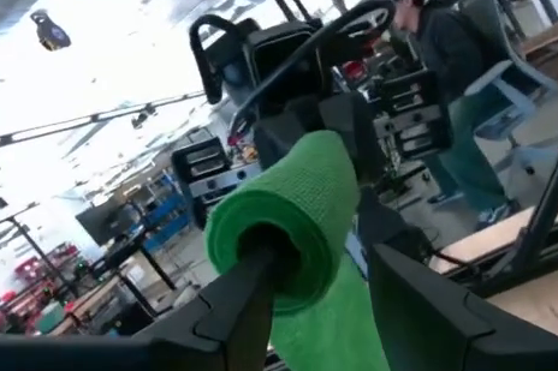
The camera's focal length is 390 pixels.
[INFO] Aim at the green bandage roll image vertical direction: up
